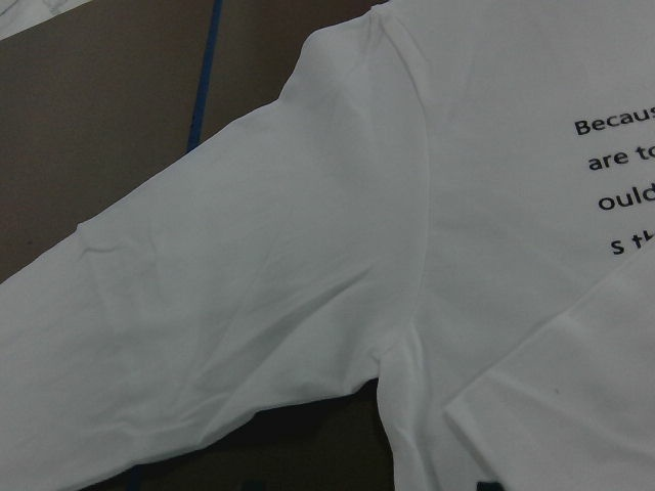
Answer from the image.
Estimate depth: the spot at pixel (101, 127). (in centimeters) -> 40.9 cm.
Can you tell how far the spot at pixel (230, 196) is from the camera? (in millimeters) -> 312 mm.
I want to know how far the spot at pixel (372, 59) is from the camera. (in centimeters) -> 31.9 cm.
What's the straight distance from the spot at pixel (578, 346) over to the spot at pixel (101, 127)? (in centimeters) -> 39.5 cm.
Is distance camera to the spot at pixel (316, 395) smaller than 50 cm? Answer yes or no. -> Yes.
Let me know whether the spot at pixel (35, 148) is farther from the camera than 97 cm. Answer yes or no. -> No.
